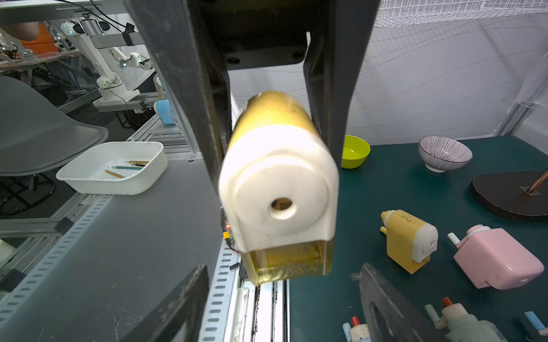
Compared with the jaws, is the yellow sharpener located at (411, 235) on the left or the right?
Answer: Confirmed: right.
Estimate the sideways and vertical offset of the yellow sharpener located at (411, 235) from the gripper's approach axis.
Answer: The alignment correction needed for the yellow sharpener located at (411, 235) in the gripper's own frame is 0.203 metres right and 0.139 metres down.
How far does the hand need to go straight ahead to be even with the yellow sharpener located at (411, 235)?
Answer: The yellow sharpener located at (411, 235) is 0.165 metres ahead.
